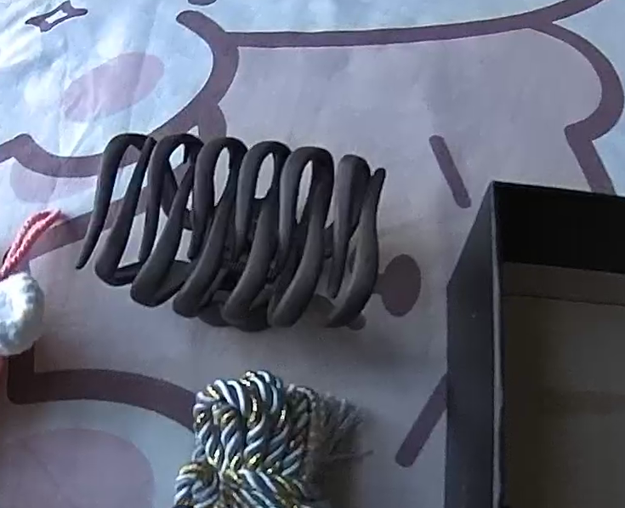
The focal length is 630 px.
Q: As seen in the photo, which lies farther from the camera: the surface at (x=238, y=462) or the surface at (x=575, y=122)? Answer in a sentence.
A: In terms of distance to the camera, between the surface at (x=238, y=462) and the surface at (x=575, y=122) the larger belongs to the surface at (x=575, y=122).
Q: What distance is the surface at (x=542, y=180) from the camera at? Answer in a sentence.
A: Measured from the camera, the surface at (x=542, y=180) is 25.5 cm away.
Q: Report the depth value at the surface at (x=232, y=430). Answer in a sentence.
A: The photo places the surface at (x=232, y=430) at a depth of 17.7 cm.
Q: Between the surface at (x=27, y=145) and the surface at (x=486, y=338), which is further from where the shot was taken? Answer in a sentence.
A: Of the pair the surface at (x=486, y=338) and the surface at (x=27, y=145), the one farther out is the surface at (x=27, y=145).
